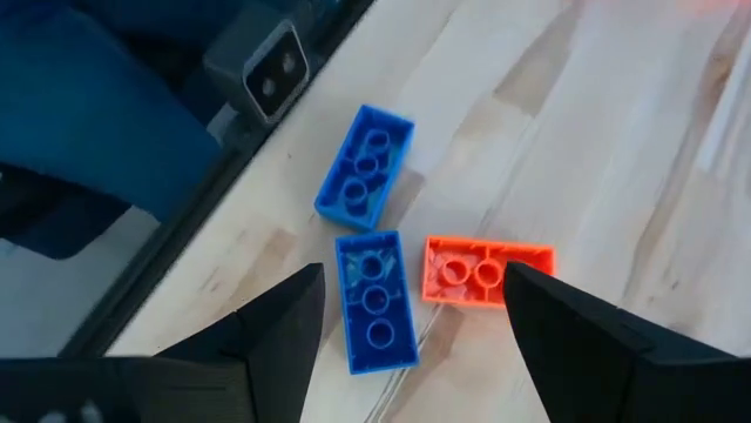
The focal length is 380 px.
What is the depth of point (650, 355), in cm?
5.7
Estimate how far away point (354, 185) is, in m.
0.201
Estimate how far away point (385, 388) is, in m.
0.189
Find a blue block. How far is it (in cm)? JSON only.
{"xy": [381, 346], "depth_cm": 18.2}
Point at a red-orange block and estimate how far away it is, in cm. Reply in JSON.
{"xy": [465, 262], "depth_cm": 18.8}
